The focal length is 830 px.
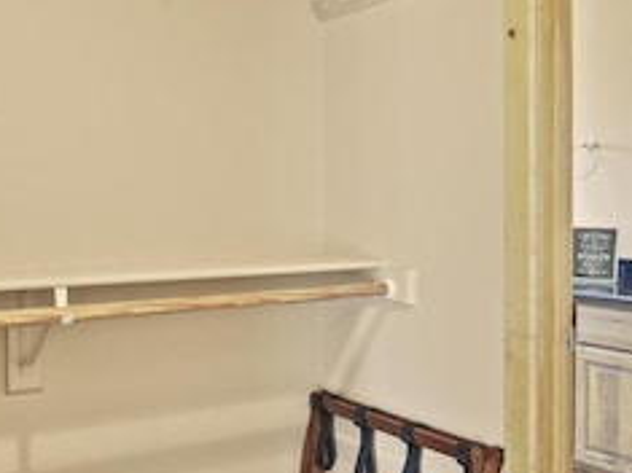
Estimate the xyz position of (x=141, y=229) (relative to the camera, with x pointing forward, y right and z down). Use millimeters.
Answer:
(2216, -483, -20)

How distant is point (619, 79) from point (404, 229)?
246 centimetres

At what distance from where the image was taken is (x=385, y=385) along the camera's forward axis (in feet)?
7.71

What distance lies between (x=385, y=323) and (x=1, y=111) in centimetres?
118

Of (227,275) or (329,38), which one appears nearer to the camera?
(227,275)

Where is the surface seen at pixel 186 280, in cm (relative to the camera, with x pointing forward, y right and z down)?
(221, -35, 12)

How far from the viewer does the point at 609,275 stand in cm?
428

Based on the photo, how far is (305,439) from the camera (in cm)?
256

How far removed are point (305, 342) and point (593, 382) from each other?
1798 mm

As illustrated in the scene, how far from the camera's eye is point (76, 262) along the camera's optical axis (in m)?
2.11

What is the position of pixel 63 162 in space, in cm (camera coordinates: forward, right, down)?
(207, -66, -19)

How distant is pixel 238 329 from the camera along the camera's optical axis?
94.8 inches

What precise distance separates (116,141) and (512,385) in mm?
1156

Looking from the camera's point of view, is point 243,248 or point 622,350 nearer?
point 243,248

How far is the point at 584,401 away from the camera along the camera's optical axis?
12.7ft

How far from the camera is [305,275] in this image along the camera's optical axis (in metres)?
2.51

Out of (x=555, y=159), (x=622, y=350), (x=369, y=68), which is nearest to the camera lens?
(x=555, y=159)

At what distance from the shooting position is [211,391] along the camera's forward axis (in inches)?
93.5

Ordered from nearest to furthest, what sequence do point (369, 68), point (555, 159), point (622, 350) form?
point (555, 159), point (369, 68), point (622, 350)

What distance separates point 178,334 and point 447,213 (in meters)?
0.80

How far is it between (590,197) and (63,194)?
305 centimetres

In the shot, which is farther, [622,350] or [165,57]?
[622,350]

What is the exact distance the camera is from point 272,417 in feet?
8.25
